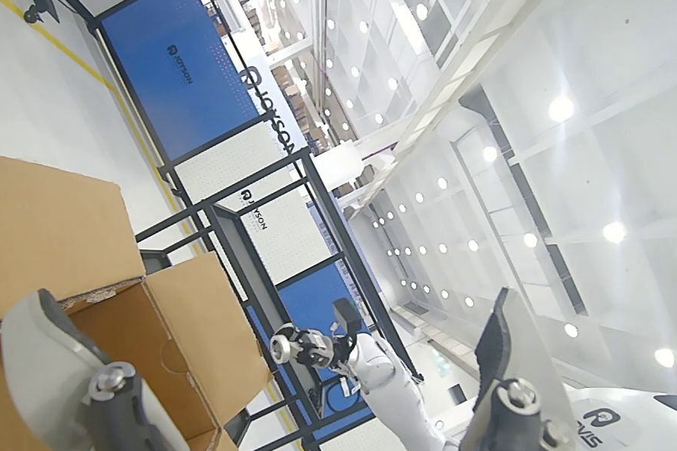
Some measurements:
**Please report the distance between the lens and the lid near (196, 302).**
The depth at the lid near (196, 302) is 514 mm.

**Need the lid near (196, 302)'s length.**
The true length of the lid near (196, 302), not its pixel size, is 225 mm.

